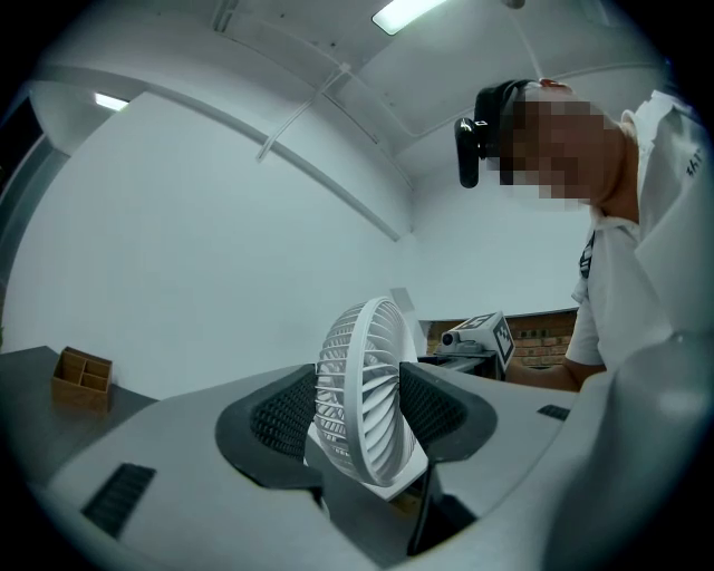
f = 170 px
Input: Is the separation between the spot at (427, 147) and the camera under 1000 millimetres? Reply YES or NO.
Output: NO.
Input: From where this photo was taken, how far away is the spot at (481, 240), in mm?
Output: Approx. 1145 millimetres.
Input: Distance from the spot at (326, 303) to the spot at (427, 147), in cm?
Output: Approx. 192.3 centimetres.
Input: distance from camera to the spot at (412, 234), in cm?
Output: Approx. 163.9 centimetres.
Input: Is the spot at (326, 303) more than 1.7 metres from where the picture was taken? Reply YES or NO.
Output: NO.
